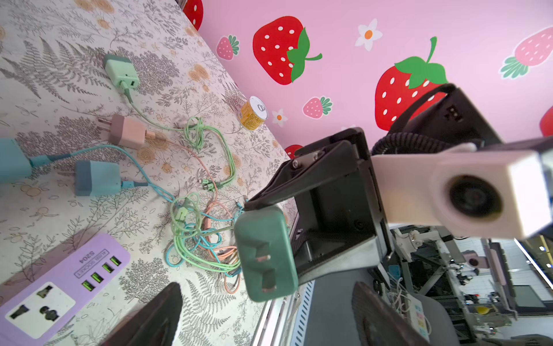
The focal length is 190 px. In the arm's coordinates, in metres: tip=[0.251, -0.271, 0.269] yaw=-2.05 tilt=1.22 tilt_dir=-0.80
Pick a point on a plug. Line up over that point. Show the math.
Plug: pixel (266, 254)
Where the gripper would land: (265, 293)
Gap right in the picture ~ -0.005 m
Gap up in the picture ~ 0.016 m
Picture right, in the arm's axes = (cos(yaw), sin(yaw)) = (cos(-2.05), sin(-2.05)) = (-0.461, -0.887)
Picture up, in the arm's axes = (-sin(yaw), cos(yaw)) = (0.887, -0.461)
Move = gap right * picture right + gap up * picture up = -0.005 * (-0.461, -0.887) + 0.016 * (0.887, -0.461) = (0.016, -0.003) m
Goal = tip + move = (0.251, -0.271) + (0.016, -0.003) = (0.267, -0.274) m
Length of the move = sqrt(0.016**2 + (-0.003)**2) = 0.016 m
Lined up already (within 0.02 m)? 0.016 < 0.02, so yes
